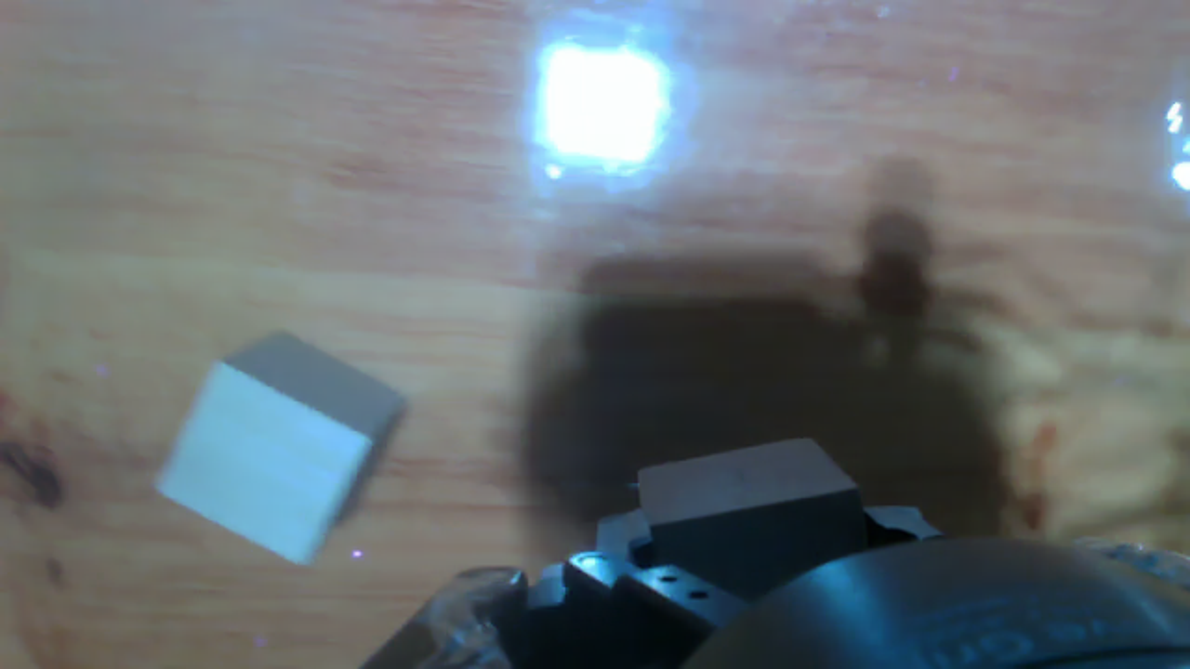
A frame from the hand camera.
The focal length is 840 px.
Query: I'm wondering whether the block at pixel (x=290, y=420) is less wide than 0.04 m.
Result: No
